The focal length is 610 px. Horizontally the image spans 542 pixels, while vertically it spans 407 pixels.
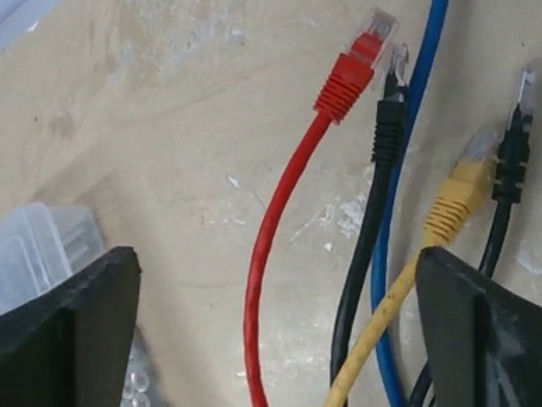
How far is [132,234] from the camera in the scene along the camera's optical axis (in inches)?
13.26

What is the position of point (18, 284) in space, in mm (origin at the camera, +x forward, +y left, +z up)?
(331, 136, -44)

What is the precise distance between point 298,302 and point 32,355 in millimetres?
195

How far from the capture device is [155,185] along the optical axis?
1.059ft

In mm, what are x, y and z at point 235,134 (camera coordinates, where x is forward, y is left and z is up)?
(288, 17, 33)

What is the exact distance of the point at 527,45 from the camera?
0.209 m

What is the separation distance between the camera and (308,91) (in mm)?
263

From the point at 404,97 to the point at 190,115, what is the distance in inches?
5.13

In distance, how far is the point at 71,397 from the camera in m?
0.101

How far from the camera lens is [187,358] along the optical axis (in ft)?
1.044

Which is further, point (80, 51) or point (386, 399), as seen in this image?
point (80, 51)

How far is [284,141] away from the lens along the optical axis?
272 mm

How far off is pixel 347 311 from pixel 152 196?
0.474 feet

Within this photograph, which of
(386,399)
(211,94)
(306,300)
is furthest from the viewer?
(211,94)

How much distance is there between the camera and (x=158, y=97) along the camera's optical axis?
0.317 meters

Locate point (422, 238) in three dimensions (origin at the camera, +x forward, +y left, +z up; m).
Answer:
(0.234, -0.059, -0.013)

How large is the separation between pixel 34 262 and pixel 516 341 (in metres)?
0.281

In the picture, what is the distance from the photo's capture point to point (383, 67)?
0.211 m

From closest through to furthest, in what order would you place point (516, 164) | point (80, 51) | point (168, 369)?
point (516, 164) < point (168, 369) < point (80, 51)

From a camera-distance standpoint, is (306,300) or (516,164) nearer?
(516,164)

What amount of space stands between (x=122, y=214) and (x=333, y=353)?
0.161 m

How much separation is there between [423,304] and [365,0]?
0.145 m
